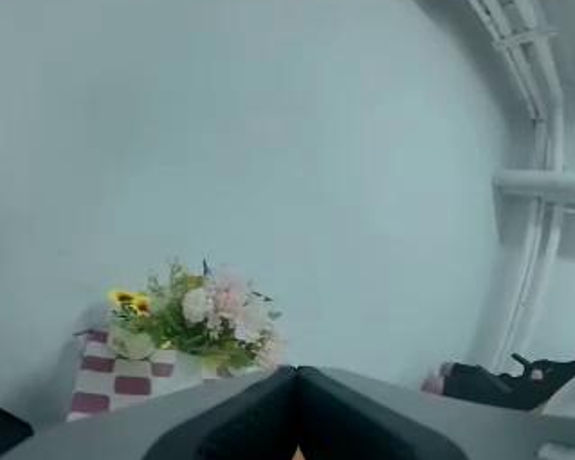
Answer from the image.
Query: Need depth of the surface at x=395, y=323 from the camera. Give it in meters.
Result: 1.39 metres.
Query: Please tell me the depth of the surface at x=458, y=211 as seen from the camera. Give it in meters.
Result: Somewhere near 1.57 metres.
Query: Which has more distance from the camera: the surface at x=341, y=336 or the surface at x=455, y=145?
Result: The surface at x=455, y=145 sits farther back.
